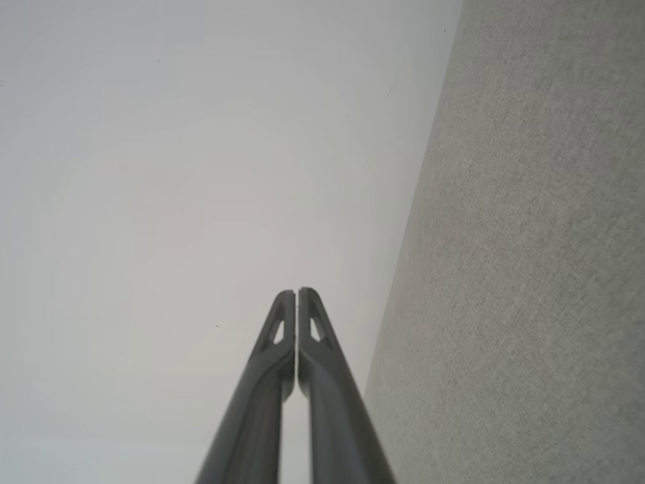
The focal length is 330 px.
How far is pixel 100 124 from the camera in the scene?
460 millimetres

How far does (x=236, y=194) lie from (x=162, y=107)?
16.6 cm

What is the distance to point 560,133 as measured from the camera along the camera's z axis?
182 millimetres

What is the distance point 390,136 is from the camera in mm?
535

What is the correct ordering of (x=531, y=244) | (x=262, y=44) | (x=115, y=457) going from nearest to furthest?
(x=531, y=244) < (x=262, y=44) < (x=115, y=457)

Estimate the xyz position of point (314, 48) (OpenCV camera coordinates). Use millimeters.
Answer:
(-12, -274, 469)

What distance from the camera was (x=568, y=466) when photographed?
6.64 inches

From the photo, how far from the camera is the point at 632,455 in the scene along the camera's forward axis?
0.139 m

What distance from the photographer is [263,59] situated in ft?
1.512

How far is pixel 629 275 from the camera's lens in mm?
143

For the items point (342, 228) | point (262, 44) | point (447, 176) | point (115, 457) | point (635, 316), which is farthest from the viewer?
point (115, 457)

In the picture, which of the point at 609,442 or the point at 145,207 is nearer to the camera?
the point at 609,442

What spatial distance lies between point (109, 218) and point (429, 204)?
492 mm

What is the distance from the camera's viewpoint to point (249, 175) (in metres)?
0.518

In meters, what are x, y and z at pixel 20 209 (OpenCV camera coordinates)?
(-0.493, -0.053, 0.489)

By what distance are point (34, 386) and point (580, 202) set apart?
92.7 cm

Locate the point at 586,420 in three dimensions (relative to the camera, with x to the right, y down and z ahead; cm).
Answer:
(12.1, 8.2, 16.0)

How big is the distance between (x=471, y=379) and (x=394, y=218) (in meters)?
0.369

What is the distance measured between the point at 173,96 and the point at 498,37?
406 mm

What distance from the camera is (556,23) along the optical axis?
18.8 cm

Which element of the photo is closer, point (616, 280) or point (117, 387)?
point (616, 280)

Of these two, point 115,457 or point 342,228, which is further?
point 115,457

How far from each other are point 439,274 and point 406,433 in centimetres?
19.3
